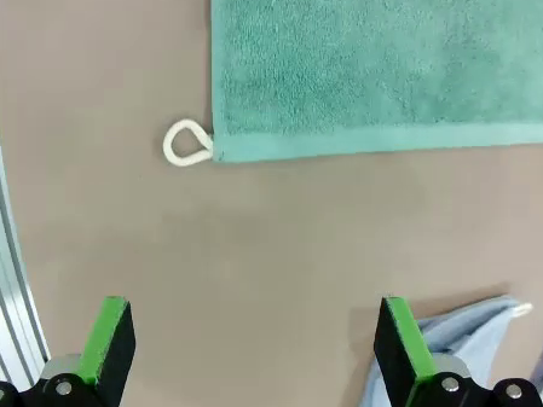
Q1. Does dragging the green towel at [391, 22] rightward take it away from the middle of the image?
A1. yes

Q2. Which side of the white loop tag at [184, 124] do I nudge, left or right, so it ends up closer to the middle of the image?
A2. left

